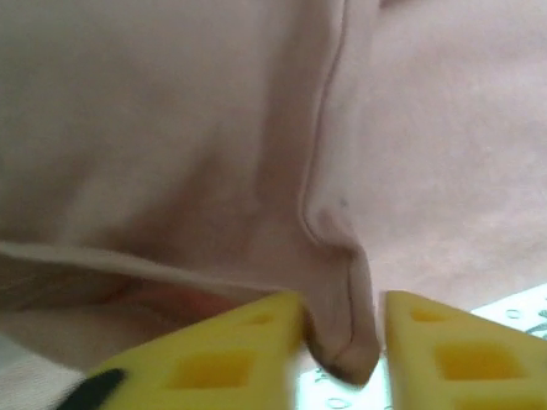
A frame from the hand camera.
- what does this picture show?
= it's a close-up of yellow gripper fingers at the edge of some folded pinkish cloth.
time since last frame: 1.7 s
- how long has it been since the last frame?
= it's been 1.7 seconds since the last frame.
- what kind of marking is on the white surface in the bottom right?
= it has small greenish, curly-looking printed marks on it.
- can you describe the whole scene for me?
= a large piece of dusty pink fabric fills most of the view, with folds and a stitched seam running down it. two yellow gripper fingers come in from the bottom, with a corner of the fabric between them. a bit of a white patterned surface shows at the lower right.
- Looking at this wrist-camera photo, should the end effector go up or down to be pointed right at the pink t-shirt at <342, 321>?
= down
